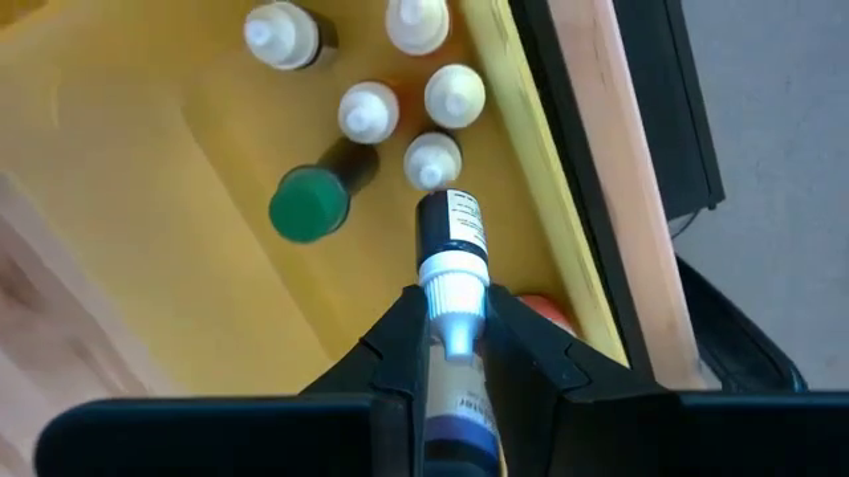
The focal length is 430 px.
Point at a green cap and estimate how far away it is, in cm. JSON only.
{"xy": [311, 200], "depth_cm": 10.6}
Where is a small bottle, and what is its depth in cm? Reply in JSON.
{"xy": [455, 92], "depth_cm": 11.3}
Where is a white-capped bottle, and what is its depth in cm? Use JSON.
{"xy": [369, 113], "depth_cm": 11.6}
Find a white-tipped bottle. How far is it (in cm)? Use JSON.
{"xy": [419, 32], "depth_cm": 11.1}
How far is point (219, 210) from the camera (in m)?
0.180
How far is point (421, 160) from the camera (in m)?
0.121
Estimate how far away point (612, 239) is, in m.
0.166
